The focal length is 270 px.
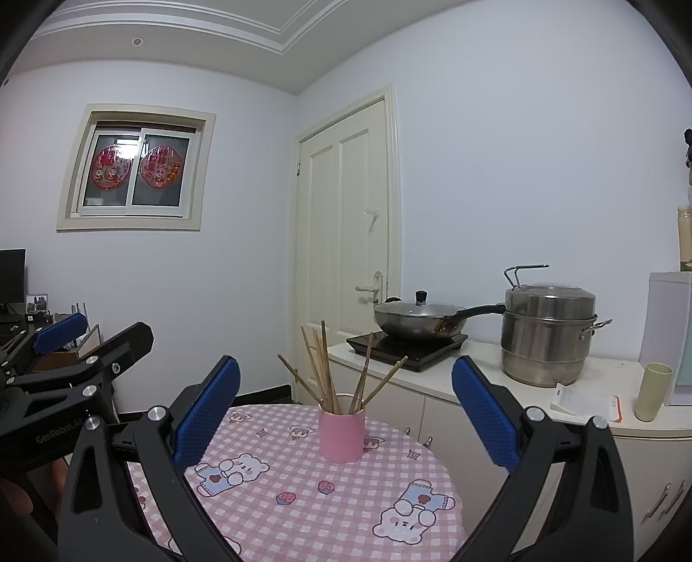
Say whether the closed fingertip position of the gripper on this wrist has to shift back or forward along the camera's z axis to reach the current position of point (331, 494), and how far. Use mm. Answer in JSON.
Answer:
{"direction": "forward", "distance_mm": 182}

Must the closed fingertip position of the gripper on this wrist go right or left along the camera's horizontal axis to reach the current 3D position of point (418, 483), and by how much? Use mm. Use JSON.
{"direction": "right", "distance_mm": 116}

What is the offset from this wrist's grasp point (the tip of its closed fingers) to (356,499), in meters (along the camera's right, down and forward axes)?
(0.016, 0.285, 0.171)

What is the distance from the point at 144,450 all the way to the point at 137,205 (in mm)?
1863

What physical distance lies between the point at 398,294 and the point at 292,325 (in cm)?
100.2

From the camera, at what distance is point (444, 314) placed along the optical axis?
0.85m

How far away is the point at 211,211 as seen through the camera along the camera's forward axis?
1.57m

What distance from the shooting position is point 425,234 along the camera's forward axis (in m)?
1.12

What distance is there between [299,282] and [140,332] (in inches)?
69.85

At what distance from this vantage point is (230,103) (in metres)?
1.55

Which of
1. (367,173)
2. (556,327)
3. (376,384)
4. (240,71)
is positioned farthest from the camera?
(240,71)

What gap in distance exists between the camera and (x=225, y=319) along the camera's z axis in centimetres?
167.1

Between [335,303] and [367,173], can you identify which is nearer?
[367,173]

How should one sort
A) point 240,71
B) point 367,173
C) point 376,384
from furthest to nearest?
point 240,71, point 367,173, point 376,384

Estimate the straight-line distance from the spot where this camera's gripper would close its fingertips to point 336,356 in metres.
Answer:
0.71

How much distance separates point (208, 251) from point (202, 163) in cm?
61.1

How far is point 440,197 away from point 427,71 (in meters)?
0.74

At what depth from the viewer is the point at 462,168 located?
3.173ft

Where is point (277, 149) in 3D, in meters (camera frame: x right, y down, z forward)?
(-0.523, -1.036, 1.859)

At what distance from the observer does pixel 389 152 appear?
123.7cm

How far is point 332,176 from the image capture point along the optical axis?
1585 millimetres

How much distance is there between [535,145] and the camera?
0.72 meters

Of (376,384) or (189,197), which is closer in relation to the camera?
(376,384)

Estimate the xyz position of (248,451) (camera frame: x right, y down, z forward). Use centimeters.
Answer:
(-18.0, 31.5, 40.3)

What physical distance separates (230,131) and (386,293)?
1.58 meters

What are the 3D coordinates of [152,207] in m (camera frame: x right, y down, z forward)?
(-1.251, -0.484, 1.360)

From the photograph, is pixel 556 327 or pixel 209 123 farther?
pixel 209 123
